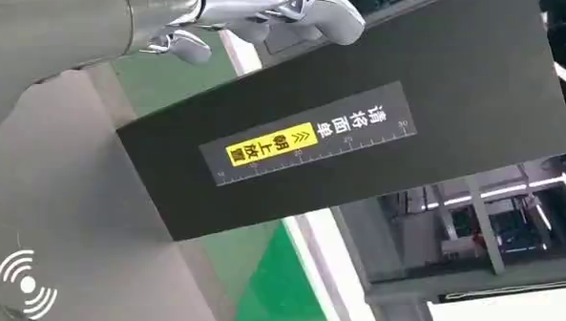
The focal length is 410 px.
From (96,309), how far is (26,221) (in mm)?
104

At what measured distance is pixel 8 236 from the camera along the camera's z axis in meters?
0.306

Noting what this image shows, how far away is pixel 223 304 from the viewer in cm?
54.9

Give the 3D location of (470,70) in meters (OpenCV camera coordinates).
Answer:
(0.145, -0.070, 0.321)

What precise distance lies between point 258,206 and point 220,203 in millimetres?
42

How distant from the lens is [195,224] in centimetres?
46.2

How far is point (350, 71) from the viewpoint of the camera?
347 millimetres

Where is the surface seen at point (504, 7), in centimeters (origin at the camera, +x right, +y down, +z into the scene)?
(16.0, -11.1, 29.8)

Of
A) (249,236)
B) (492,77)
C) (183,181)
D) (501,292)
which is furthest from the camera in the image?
(501,292)

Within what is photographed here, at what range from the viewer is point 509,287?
255.8 cm

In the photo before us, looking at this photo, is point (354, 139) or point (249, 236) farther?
point (249, 236)

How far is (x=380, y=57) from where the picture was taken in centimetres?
33.6

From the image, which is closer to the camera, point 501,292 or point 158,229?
point 158,229

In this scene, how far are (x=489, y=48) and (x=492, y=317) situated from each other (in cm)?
272.0

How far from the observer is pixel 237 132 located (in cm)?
40.0

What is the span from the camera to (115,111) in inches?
17.81

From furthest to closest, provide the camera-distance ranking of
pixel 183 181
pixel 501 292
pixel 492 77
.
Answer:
pixel 501 292 → pixel 183 181 → pixel 492 77

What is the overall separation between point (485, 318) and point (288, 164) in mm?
2683

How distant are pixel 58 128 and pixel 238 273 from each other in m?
0.347

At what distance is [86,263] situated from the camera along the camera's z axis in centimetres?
36.9

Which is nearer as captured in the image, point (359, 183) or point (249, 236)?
point (359, 183)

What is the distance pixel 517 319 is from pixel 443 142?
105.64 inches

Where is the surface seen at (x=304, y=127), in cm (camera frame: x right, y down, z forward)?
(2.0, -3.1, 37.8)
